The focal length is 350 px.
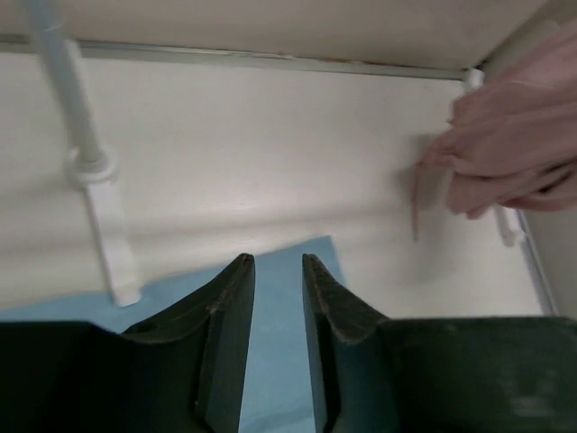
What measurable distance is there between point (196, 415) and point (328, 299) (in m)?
0.041

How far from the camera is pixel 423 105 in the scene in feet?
2.294

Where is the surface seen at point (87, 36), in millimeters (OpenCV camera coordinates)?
(-294, -266, 502)

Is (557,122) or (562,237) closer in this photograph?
(557,122)

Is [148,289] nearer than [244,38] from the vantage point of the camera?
Yes

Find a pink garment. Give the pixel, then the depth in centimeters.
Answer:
(514, 153), 42.6 centimeters

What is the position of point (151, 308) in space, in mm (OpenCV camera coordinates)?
(-170, 105, 429)

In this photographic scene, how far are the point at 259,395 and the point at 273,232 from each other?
0.218 metres

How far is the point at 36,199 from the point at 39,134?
0.089 metres

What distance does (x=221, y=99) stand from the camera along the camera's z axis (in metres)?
0.554

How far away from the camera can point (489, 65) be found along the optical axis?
2.484 feet

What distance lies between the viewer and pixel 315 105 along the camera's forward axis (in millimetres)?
612

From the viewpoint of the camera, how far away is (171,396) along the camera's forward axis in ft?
0.188

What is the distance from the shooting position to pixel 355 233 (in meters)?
0.566

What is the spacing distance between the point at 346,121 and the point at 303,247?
0.828ft

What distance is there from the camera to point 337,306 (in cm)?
8.7

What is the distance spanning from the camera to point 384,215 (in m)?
0.595

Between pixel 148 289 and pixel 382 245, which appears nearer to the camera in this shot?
pixel 148 289
